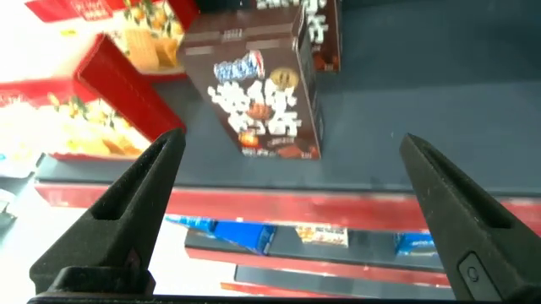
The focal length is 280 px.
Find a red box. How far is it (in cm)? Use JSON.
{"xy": [102, 114], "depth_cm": 26.4}
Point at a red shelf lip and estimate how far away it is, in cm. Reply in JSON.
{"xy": [356, 271], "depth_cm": 64.4}
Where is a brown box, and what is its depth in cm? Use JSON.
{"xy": [322, 53], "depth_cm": 33.2}
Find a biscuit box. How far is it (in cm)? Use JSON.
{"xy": [245, 54], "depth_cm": 18.4}
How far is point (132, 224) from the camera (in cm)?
8.1
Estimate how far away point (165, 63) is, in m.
0.394
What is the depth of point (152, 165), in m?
0.100
